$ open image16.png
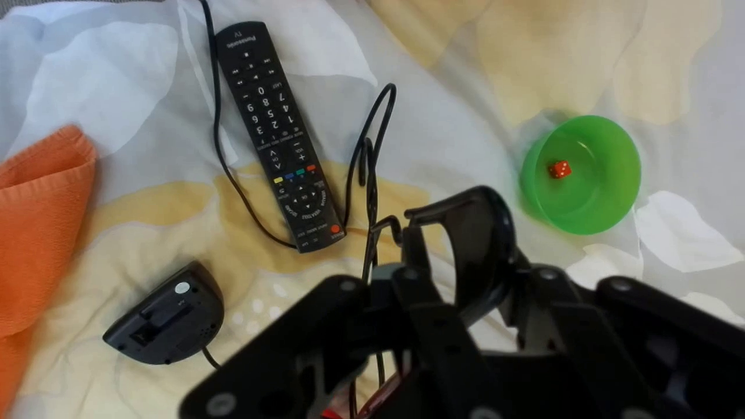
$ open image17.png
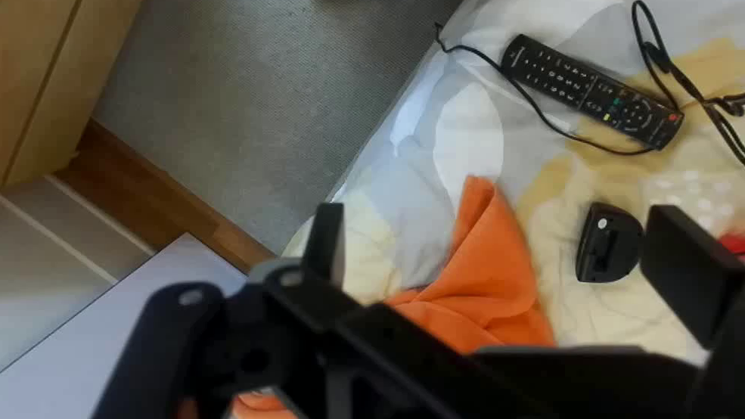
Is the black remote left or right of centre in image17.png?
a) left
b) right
b) right
